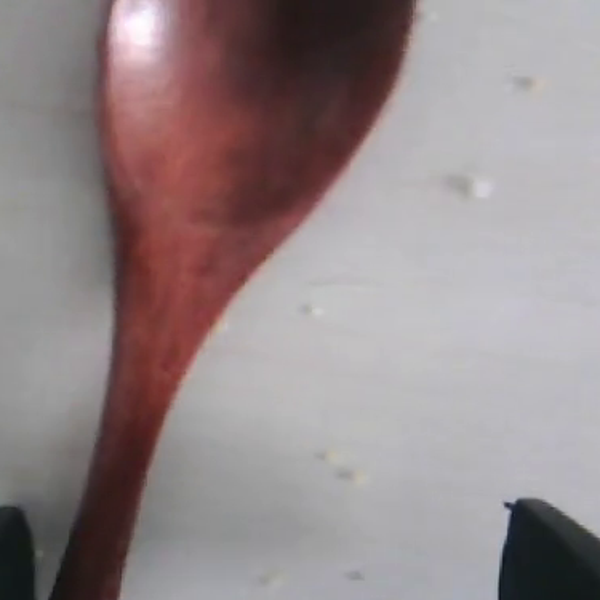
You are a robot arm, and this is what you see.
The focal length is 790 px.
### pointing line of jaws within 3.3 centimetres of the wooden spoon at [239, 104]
no

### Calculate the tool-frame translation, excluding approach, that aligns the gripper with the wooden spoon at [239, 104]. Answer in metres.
0.004 metres to the left and 0.065 metres up

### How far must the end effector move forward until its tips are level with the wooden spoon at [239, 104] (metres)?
approximately 0.016 metres

